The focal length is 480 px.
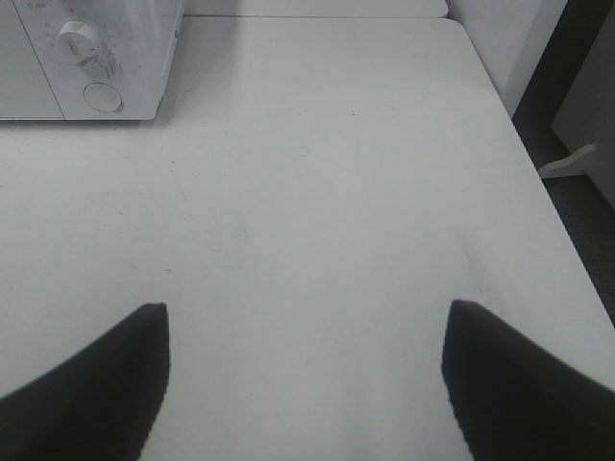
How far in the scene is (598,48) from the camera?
1.307 m

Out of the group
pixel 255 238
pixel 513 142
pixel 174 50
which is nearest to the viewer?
pixel 255 238

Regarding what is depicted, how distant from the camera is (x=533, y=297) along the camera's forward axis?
407mm

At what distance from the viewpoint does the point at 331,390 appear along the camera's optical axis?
0.350 m

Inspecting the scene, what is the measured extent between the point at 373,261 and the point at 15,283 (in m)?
0.300

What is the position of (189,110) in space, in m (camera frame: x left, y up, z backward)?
(0.134, 0.115, -0.548)

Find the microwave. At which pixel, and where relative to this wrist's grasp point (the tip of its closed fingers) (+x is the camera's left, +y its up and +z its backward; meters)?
[90, 58], offset (0.194, 0.168, -0.312)

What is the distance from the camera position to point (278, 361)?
1.190 ft

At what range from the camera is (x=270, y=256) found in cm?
42.3

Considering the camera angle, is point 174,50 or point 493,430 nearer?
point 493,430

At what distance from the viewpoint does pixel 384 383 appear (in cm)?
35.4

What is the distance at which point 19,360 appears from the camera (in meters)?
0.359

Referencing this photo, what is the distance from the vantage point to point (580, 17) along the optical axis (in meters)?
2.023

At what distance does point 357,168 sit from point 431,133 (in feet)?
0.343

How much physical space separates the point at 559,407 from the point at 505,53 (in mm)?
585

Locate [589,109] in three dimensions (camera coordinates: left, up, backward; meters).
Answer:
(-0.791, 0.286, -1.361)

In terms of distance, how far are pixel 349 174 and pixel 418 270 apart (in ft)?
0.420

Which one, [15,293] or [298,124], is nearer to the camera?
[15,293]
